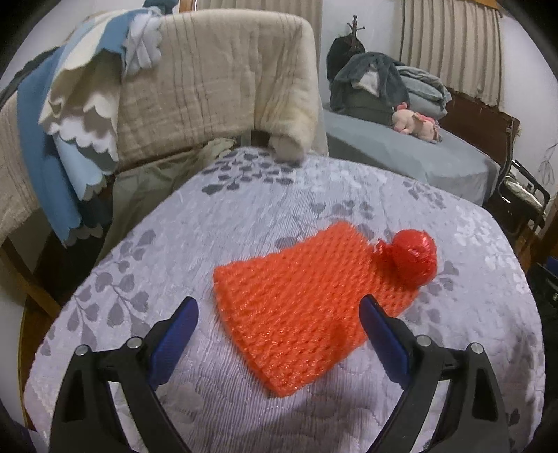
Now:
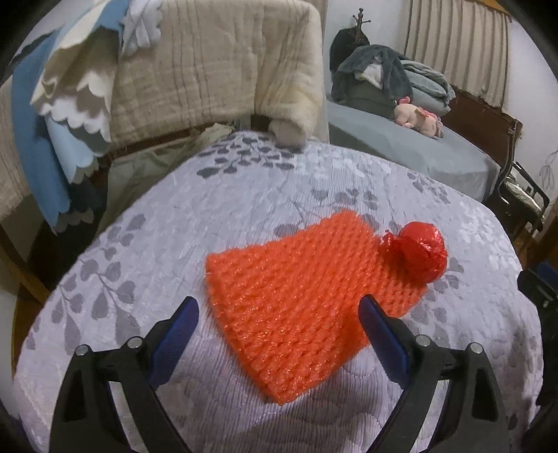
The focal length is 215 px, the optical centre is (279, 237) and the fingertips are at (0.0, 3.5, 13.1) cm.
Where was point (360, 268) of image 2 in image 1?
[353, 275]
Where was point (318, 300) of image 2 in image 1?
[314, 304]
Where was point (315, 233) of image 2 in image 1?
[312, 245]
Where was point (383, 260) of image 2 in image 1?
[375, 267]
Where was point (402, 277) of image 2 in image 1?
[394, 282]
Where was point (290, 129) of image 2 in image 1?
[288, 144]
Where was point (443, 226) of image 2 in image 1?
[438, 231]
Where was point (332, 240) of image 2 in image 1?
[328, 250]
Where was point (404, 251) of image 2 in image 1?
[394, 258]
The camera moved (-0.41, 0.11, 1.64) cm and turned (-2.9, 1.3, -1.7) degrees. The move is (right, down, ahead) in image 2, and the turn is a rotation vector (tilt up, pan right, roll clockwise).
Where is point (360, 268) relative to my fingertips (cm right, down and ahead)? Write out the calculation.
Match in image 1: (353, 275)
Lens distortion: small
With the camera's turn undone = (353, 275) rotated by (2.9, -1.3, 1.7) degrees = (346, 266)
Shift in x = 346 - 360 = -14 px
Pixels from centre = 346 - 279 = 67 px
Depth = (focal length * move right - pixels from centre * move ahead) / shift = (215 * (-0.41) - 67 * 1.64) / (-14) = (-88.15 - 109.88) / (-14) = -198.03 / (-14) = 14.1 cm
Right of the camera ≈ 5.7 cm
Down from the camera ≈ 2.2 cm
From the fingertips = (right, down, depth) - fingertips = (5.7, 2.2, 14.1) - (0.0, 3.5, 13.1) = (5.7, -1.3, 1.0) cm
Between the fingers? no
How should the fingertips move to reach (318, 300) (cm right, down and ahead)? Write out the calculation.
Match in image 1: (314, 304)
Lens distortion: small
With the camera's turn undone = (314, 304) rotated by (2.9, -1.3, 1.7) degrees = (307, 293)
Shift in x = 307 - 318 = -11 px
Pixels from centre = 307 - 279 = 28 px
Depth = (focal length * move right - pixels from centre * move ahead) / shift = (215 * (-0.41) - 28 * 1.64) / (-11) = (-88.15 - 45.92) / (-11) = -134.07 / (-11) = 12.2 cm
Right of the camera ≈ 2.3 cm
Down from the camera ≈ 3.7 cm
From the fingertips = (right, down, depth) - fingertips = (2.3, 3.7, 12.2) - (0.0, 3.5, 13.1) = (2.3, 0.2, -0.9) cm
Between the fingers? maybe
